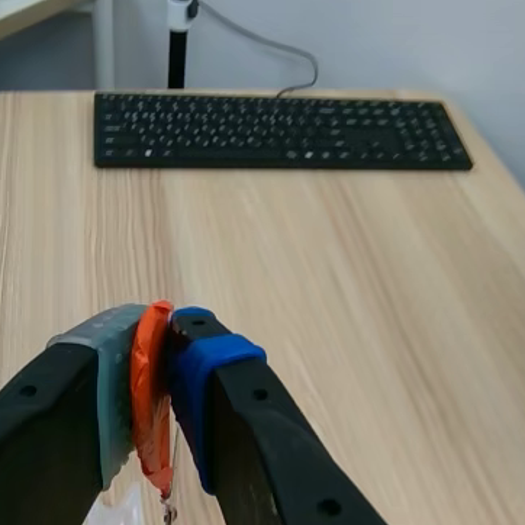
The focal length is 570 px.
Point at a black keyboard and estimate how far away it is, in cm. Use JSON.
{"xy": [193, 131], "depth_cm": 60.0}
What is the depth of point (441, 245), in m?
0.547
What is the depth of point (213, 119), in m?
0.615
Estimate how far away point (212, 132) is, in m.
0.604
